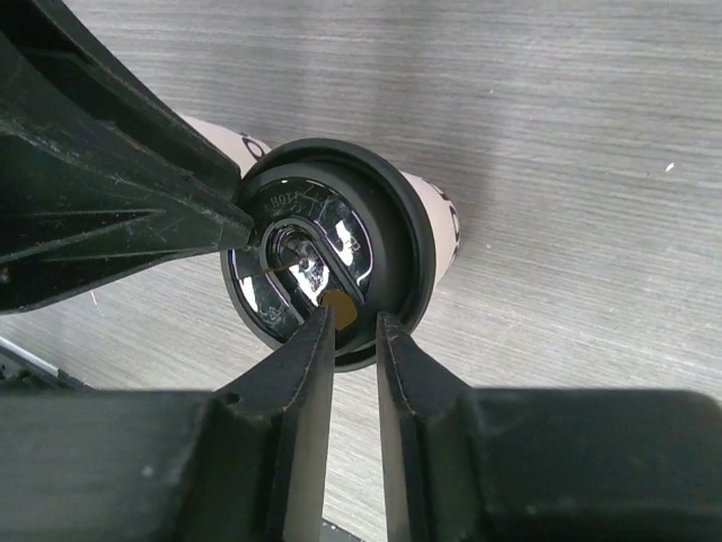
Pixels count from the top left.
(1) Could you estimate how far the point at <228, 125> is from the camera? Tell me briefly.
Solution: 30.8cm or so.
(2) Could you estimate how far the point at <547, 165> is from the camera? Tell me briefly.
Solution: 22.7cm or so.
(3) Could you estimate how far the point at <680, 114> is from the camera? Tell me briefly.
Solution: 20.0cm or so.
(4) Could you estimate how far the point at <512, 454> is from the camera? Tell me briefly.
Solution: 3.2cm or so.
